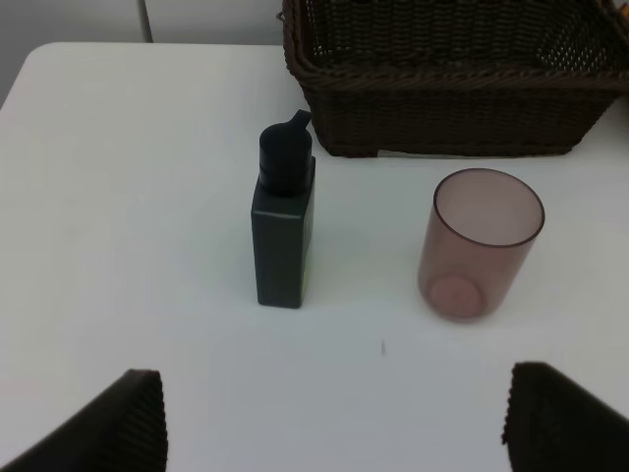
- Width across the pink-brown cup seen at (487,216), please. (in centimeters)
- 6.4cm
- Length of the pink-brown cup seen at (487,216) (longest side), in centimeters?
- 10.8cm
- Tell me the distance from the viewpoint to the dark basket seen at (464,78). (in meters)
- 0.464m
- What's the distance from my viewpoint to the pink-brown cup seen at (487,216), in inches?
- 16.2in
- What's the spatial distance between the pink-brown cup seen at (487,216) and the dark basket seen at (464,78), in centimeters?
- 12.0cm
